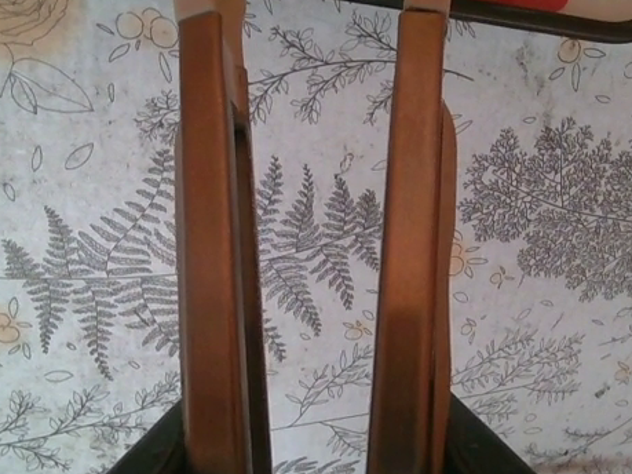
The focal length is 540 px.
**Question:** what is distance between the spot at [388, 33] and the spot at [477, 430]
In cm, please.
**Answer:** 14.4

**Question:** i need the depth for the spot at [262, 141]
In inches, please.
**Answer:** 7.5

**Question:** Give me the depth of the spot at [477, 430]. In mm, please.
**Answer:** 80

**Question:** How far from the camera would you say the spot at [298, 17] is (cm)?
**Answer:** 17.4

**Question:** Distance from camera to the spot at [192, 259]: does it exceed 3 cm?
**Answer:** Yes.

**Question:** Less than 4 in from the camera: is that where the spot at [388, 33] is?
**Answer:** No.

